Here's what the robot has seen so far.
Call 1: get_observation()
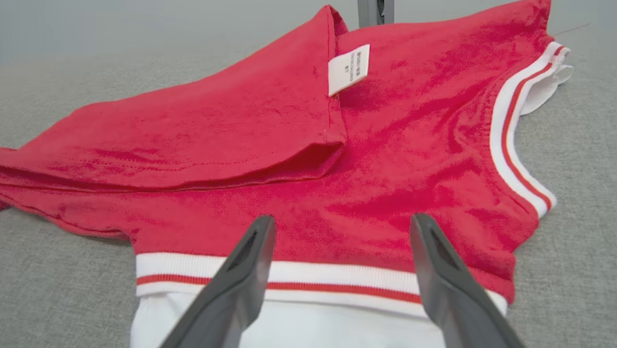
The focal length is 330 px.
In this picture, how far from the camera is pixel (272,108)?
Around 0.216 metres
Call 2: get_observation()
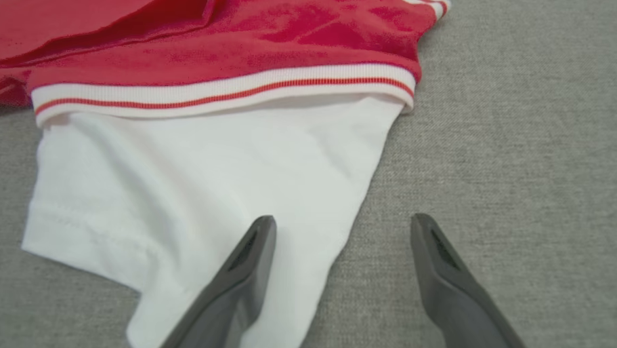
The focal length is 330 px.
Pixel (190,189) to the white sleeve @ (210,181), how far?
Around 0.007 metres
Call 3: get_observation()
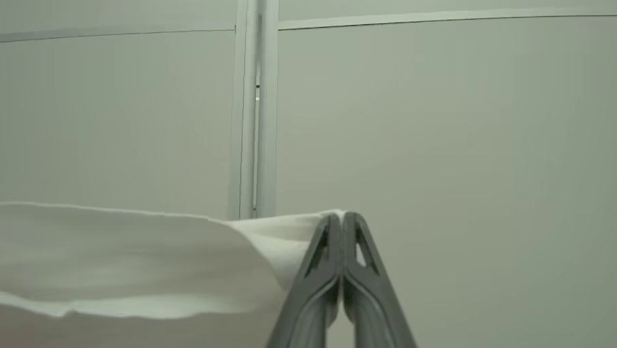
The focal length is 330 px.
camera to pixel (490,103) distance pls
Around 0.477 metres
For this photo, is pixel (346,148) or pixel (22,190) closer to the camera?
Pixel (346,148)
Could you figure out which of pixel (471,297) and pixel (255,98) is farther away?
Pixel (255,98)
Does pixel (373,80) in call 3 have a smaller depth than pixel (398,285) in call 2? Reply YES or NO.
NO
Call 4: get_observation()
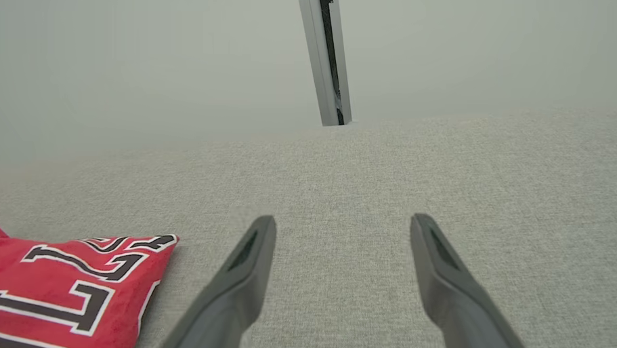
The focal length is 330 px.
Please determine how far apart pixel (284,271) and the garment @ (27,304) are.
Around 0.133 metres
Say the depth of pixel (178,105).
Around 0.701 metres
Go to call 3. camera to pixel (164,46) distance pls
Around 0.590 metres
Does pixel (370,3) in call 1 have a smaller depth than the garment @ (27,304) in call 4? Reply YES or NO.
NO
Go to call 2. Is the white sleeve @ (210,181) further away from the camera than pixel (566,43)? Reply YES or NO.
NO
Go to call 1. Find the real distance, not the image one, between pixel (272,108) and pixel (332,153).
Around 0.058 metres
